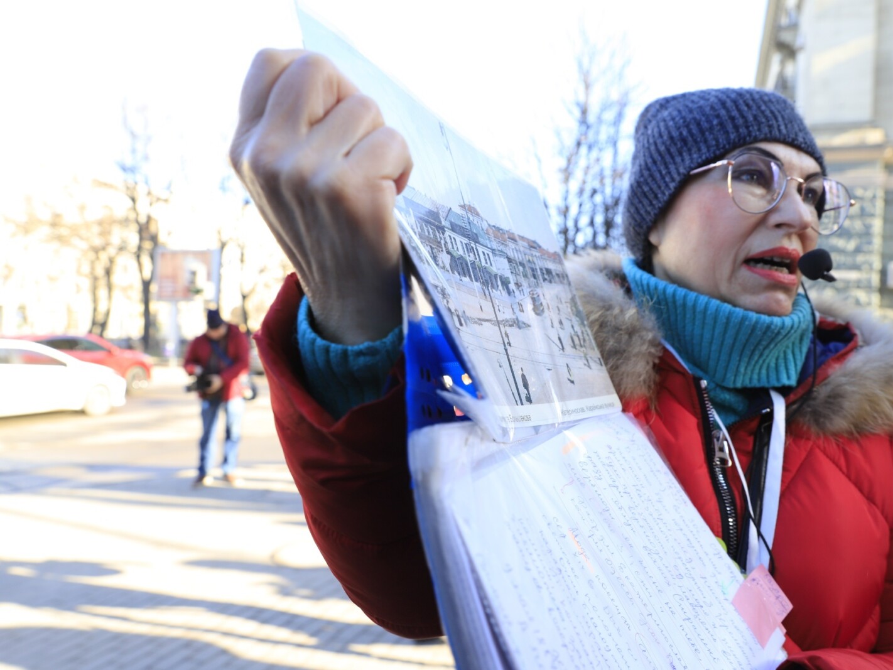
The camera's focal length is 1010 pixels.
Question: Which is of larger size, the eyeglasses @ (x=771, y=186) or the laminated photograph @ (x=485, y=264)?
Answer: Between the eyeglasses @ (x=771, y=186) and the laminated photograph @ (x=485, y=264), the one that would be longer end to end is the laminated photograph.

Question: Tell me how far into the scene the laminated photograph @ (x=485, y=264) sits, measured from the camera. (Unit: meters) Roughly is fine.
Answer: The distance from the camera to the laminated photograph @ (x=485, y=264) is 0.58 metres.

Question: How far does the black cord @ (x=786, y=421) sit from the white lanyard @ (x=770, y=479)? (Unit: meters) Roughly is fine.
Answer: Measured point to point, the white lanyard @ (x=770, y=479) and the black cord @ (x=786, y=421) are 0.07 metres apart.

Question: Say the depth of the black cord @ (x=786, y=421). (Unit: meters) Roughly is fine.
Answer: The range from the camera to the black cord @ (x=786, y=421) is 0.87 metres.

